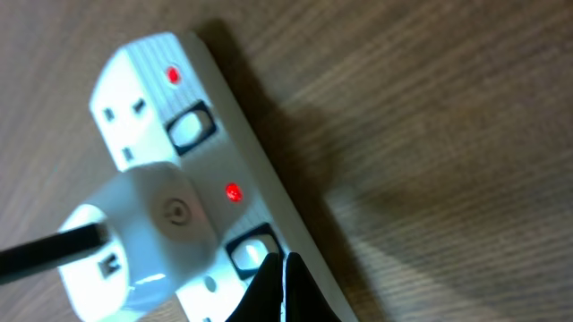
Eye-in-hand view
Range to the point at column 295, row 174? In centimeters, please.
Looks like 12.3 centimeters.
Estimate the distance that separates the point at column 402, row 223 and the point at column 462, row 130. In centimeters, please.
My estimate is 3.7 centimeters.
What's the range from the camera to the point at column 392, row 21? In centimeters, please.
About 9.6 centimeters from the camera.
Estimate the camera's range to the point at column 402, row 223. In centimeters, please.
Somewhere near 10.3 centimeters.
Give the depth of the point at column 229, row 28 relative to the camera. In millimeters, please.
129 millimeters from the camera.
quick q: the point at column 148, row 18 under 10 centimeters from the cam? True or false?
false
